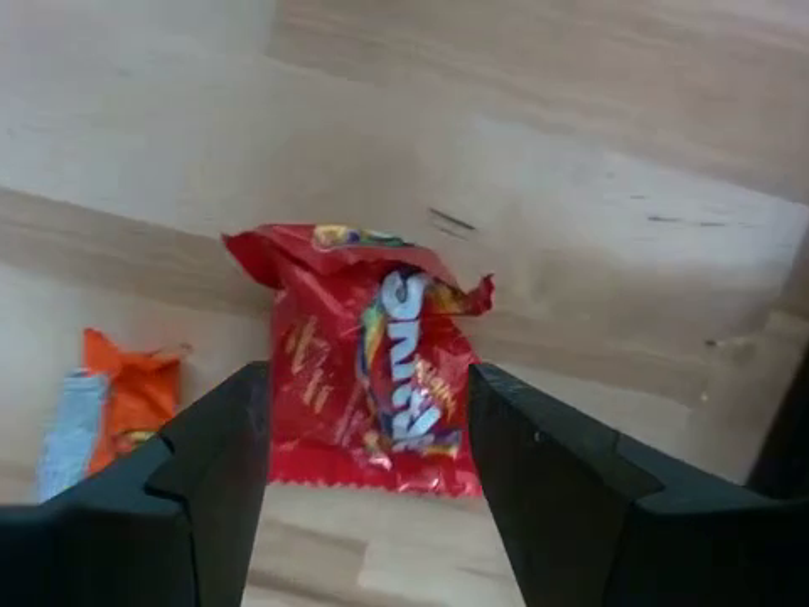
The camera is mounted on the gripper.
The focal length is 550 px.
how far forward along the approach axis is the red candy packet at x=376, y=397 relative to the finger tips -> Roughly 1.1 cm ahead of the tips.
